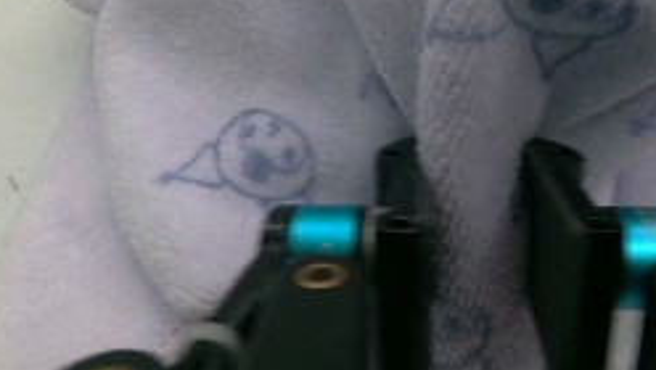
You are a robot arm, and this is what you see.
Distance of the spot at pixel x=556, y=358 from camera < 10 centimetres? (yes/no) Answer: yes
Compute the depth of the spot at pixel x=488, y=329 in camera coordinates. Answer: around 9.1 centimetres
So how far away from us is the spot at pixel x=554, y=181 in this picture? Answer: around 8.1 centimetres
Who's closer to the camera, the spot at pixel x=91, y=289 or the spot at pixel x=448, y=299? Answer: the spot at pixel x=448, y=299
